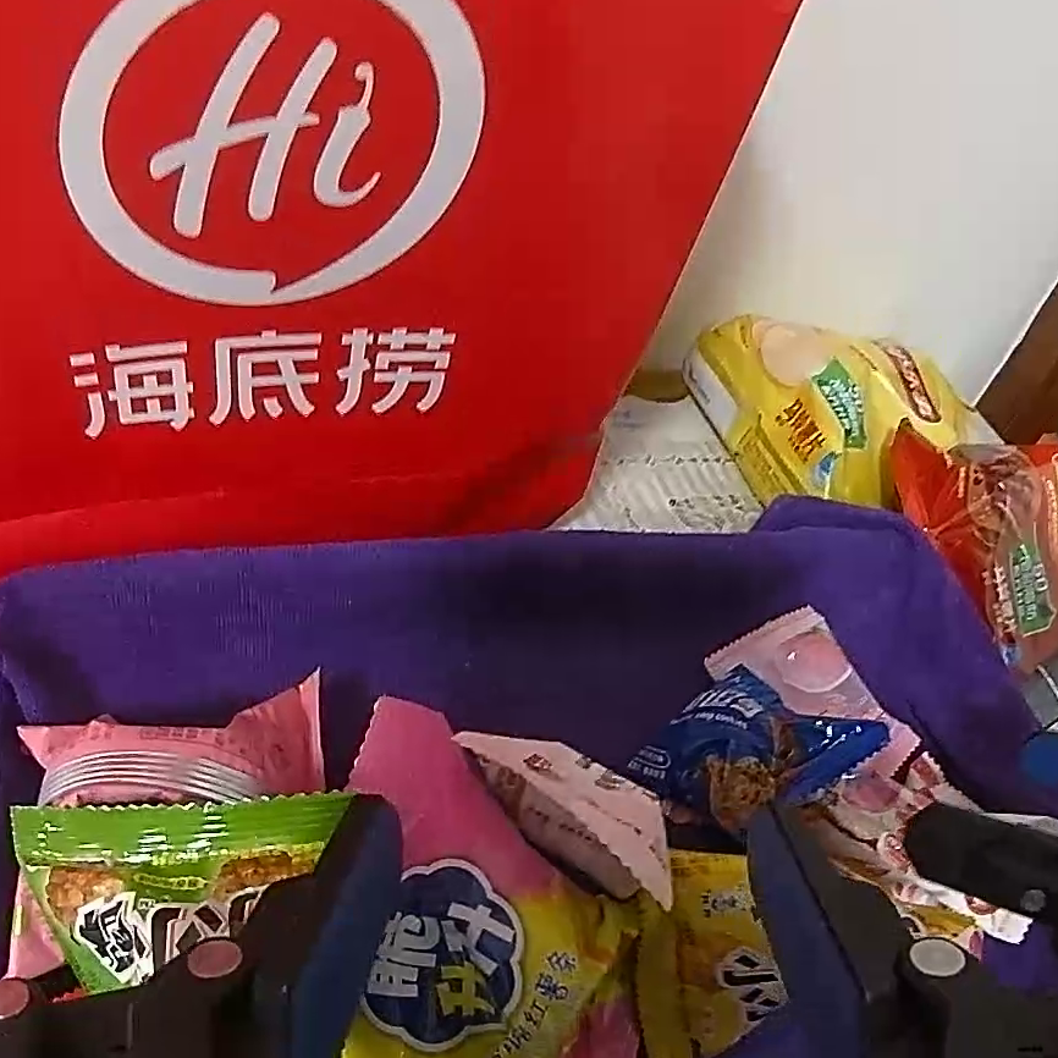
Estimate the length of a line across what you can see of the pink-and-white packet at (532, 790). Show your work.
Physical size ≈ 5.2 cm
Opposite edges: (460, 750), (668, 865)
Apparent size = √((668 - 460)² + (865 - 750)²) = 238 px
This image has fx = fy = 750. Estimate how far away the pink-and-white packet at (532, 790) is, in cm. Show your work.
Distance = focal length × physical size / apparent size = 750 × 5.2 / 238 = 16.4 cm
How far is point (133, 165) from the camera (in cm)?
10.6
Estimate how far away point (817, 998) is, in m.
0.080
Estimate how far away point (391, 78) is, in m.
0.113
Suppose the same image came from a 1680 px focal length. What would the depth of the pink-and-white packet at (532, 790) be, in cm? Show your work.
Distance = focal length × physical size / apparent size = 1680 × 5.2 / 238 = 36.7 cm
